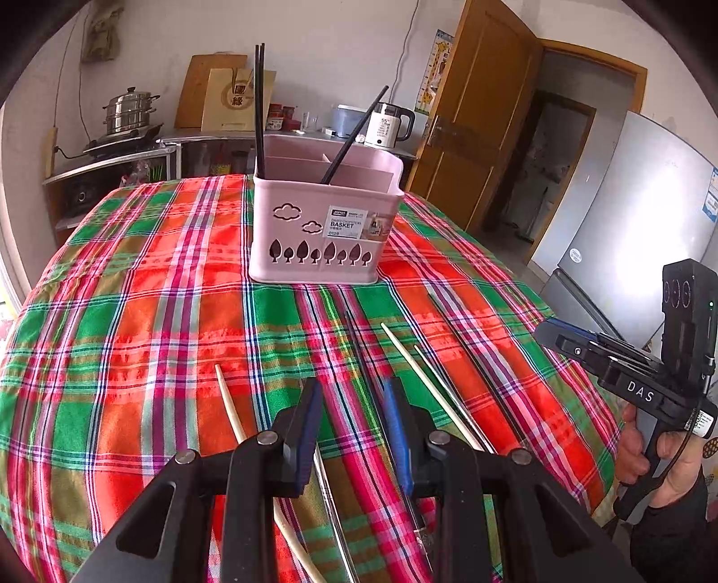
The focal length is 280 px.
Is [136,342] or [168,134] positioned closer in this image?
[136,342]

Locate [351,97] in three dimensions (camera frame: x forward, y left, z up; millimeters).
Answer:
(1240, 24, 1255)

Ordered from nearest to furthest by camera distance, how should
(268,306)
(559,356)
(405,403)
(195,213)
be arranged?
(405,403), (268,306), (559,356), (195,213)

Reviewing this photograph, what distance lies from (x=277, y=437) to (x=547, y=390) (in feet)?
1.00

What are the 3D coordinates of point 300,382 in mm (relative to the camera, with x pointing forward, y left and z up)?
(201, 42, -52)

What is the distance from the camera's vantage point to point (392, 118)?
102.1 centimetres

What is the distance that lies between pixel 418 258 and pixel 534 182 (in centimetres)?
381.4

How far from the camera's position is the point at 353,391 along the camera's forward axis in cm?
20.8

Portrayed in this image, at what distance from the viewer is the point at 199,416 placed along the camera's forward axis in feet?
0.52

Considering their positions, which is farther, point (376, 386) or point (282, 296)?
point (282, 296)

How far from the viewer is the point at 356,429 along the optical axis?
18.5cm

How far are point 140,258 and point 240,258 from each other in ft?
0.43

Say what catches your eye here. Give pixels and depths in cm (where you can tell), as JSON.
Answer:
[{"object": "pink plastic basket", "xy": [314, 224], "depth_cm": 25.0}, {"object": "dark chopstick", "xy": [363, 367], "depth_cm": 22.3}, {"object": "steel steamer pot", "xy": [130, 112]}, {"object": "white kettle", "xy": [387, 126], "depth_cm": 104.5}, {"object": "pale wooden chopstick", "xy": [230, 405], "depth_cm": 17.1}]

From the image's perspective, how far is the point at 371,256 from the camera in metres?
0.30

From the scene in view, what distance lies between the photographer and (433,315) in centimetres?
30.0

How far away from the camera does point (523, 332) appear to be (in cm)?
32.3

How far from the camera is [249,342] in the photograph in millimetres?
217

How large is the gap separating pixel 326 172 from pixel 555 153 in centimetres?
405.5
